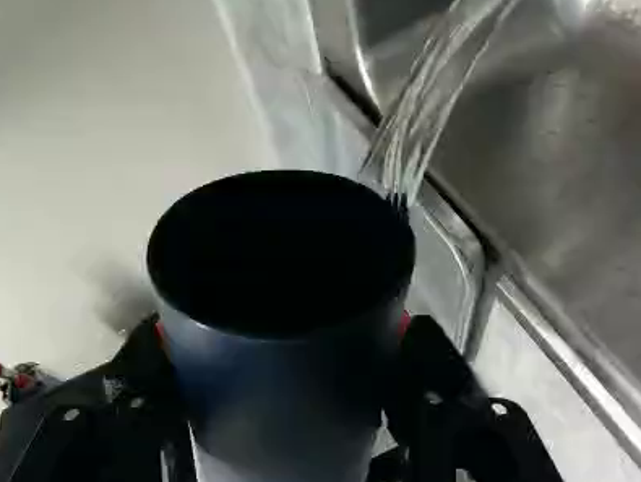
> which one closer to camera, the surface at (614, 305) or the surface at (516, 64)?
The surface at (614, 305).
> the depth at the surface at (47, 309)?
The depth is 25.0 inches.
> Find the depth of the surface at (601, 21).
Roughly 13.4 inches from the viewpoint.
